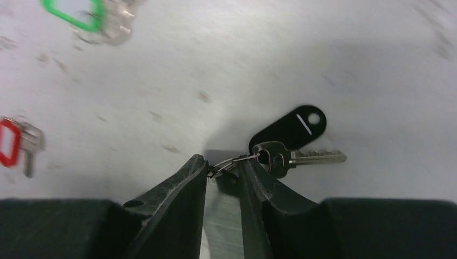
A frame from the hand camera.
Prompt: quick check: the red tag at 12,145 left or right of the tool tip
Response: left

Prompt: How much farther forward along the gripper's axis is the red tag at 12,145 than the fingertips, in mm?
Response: approximately 34 mm

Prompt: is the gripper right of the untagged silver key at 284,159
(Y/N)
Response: N

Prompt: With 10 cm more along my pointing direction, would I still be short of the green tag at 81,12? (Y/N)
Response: N

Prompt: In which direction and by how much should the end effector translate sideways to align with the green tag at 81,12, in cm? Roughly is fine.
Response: 9 cm left

